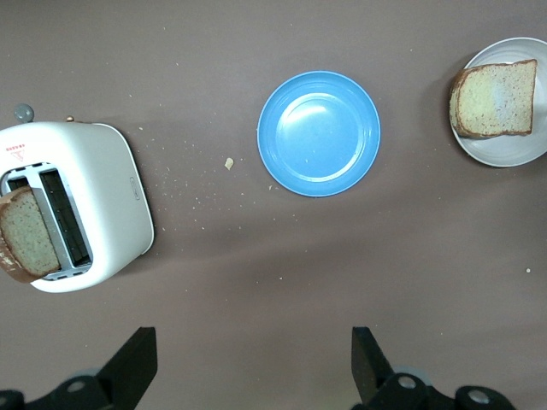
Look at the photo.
[request] To put the blue plate @ (320, 121) where the toaster @ (79, 168) is, should it go right or left in the photo?
[reply] Left
[request] Would a 0.2 m advance along the gripper axis move the fingertips beyond the level of the toaster @ (79, 168)? Yes or no?
[reply] No
